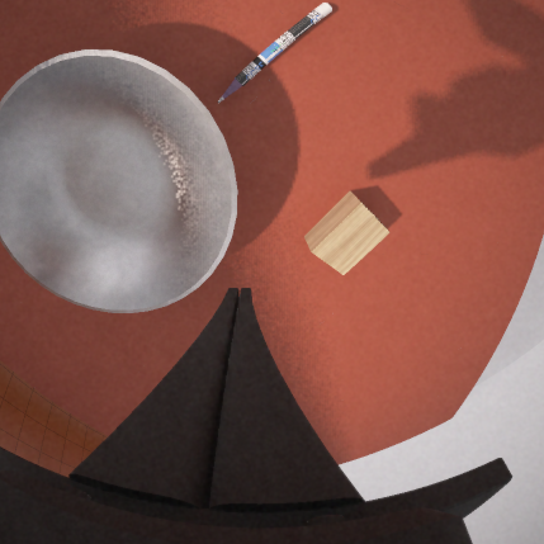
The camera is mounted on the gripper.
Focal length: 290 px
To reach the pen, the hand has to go right.
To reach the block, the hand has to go right.
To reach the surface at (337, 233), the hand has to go right.
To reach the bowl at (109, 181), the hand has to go left.
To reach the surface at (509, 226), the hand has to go right.
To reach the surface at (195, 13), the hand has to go left.
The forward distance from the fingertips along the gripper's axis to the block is eight centimetres.
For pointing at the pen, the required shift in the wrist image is up.
